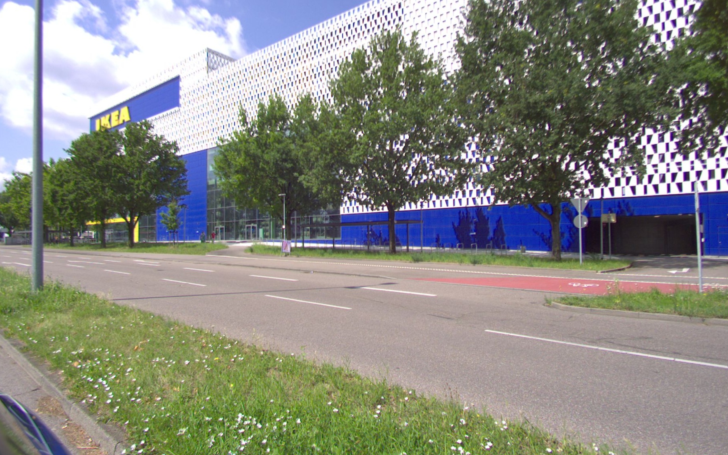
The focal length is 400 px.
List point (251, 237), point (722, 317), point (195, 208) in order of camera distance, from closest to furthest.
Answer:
point (722, 317), point (251, 237), point (195, 208)

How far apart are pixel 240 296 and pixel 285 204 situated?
29996 millimetres

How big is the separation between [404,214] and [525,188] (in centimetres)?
2367

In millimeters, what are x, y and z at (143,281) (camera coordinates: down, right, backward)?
(1869, -7902, -14184)

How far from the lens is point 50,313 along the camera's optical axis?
6.28m

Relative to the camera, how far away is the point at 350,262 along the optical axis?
2518cm

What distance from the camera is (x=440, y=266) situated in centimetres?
2135

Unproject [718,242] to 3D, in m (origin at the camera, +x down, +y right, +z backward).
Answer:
(1.06, 25.24, -29.32)

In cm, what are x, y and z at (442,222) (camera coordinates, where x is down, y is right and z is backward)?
(-47, 804, -4174)

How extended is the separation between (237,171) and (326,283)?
20413 millimetres

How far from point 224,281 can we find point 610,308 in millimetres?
11897

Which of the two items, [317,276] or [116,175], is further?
[116,175]

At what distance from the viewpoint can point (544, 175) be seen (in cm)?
2290

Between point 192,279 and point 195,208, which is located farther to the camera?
point 195,208

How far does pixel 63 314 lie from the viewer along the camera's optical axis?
6519mm

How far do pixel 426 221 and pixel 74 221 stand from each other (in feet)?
155

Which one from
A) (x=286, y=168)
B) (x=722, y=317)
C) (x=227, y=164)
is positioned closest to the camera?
(x=722, y=317)

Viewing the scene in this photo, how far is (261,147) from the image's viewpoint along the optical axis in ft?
121

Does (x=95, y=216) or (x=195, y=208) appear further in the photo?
(x=195, y=208)

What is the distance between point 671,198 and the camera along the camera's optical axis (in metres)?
30.9

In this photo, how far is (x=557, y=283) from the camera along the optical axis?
47.0ft

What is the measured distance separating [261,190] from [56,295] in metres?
25.6

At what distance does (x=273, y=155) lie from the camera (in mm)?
31642
